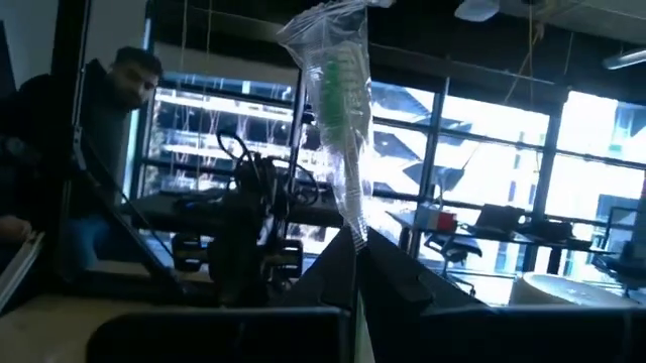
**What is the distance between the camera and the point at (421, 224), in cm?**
225 cm.

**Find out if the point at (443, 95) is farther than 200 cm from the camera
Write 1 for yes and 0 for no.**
1

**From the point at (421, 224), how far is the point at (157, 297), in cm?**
193 cm.

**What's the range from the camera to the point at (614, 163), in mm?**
3623 mm.

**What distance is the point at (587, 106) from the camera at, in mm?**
3555 mm.

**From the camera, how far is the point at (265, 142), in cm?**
328 cm.

